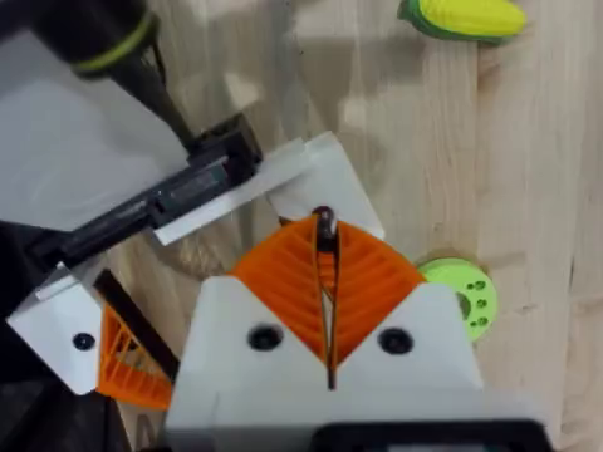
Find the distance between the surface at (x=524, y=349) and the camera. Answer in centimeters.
45 cm from the camera.
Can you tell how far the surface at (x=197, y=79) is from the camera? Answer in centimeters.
35 cm from the camera.
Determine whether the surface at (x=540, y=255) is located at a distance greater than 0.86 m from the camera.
No.
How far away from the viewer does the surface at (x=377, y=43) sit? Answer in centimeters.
It's 34 cm away.
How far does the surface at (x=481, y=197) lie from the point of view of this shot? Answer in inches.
Its depth is about 15 in.
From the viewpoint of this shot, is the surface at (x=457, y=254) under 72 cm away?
Yes.
